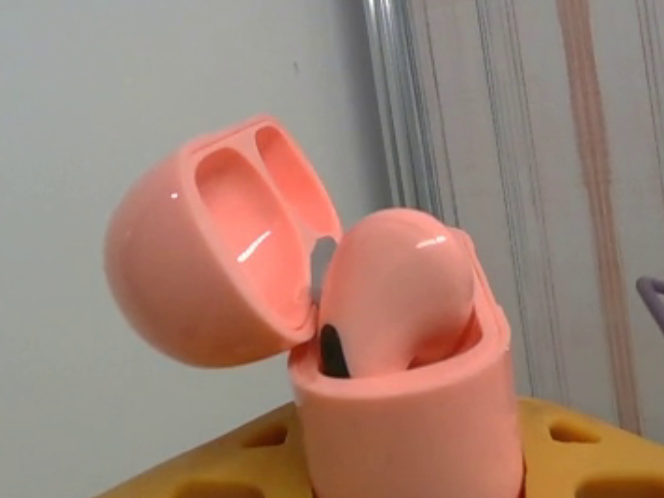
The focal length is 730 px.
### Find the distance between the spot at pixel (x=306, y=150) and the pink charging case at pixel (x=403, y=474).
0.854 m

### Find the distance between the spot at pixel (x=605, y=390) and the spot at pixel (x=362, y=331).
0.856 m

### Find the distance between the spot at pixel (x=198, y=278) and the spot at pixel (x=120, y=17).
0.710 m

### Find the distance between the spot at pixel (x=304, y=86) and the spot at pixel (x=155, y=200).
0.860 m

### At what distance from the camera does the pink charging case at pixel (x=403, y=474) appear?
0.062 m

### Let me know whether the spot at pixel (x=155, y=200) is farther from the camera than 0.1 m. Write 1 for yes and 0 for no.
0

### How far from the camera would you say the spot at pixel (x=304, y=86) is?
0.905 m

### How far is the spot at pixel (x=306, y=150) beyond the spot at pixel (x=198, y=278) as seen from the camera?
0.837 m

